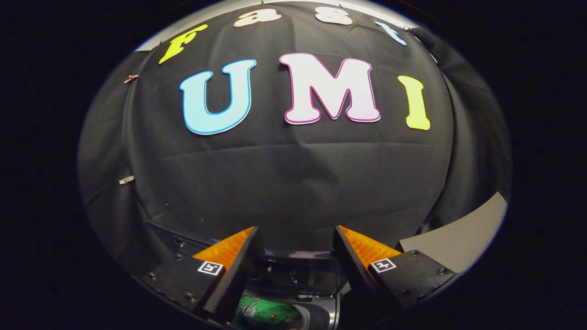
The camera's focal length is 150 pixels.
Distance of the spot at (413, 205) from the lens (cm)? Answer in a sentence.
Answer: The camera sees the spot at (413, 205) at a depth of 59 cm.
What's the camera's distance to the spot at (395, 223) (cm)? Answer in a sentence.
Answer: The photo places the spot at (395, 223) at a depth of 61 cm.
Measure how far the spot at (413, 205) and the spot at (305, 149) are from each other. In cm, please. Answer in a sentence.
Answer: Measured in 3D, the distance from the spot at (413, 205) to the spot at (305, 149) is 65 cm.
